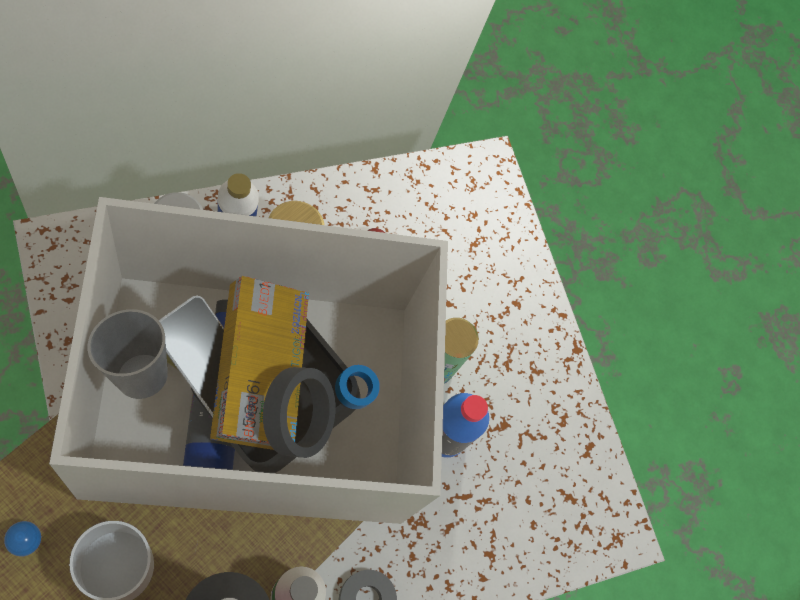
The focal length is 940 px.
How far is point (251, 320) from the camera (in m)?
1.059
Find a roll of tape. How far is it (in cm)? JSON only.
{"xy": [279, 406], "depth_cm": 98.9}
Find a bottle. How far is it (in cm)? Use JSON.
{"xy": [463, 422], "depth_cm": 112.7}
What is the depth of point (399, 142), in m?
1.755
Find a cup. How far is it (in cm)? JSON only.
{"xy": [130, 352], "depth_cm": 107.0}
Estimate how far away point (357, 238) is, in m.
1.091
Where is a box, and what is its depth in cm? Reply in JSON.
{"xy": [257, 357], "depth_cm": 105.0}
